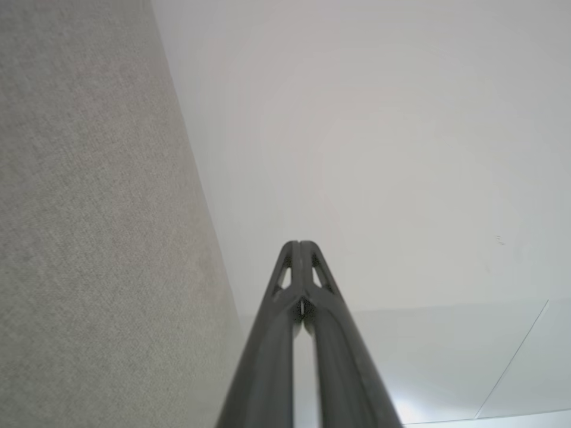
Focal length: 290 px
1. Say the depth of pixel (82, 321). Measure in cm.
18.1 cm
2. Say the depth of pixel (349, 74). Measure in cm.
50.7 cm
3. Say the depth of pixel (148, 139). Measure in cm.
27.4 cm
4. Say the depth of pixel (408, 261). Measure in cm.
70.1 cm
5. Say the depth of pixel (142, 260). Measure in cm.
24.6 cm
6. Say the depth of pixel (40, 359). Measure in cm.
15.3 cm
